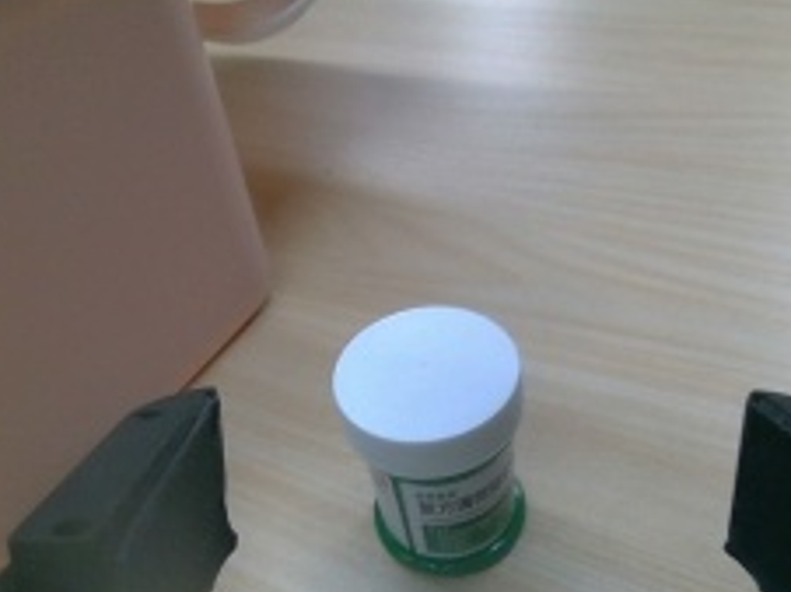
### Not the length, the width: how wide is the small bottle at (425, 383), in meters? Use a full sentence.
The small bottle at (425, 383) is roughly 0.033 m across.

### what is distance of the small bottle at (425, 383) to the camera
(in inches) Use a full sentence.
The range from the camera to the small bottle at (425, 383) is 6.3 in.

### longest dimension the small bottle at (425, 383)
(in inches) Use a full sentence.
Based on the photo, the length of the small bottle at (425, 383) is estimated at 2.5 in.

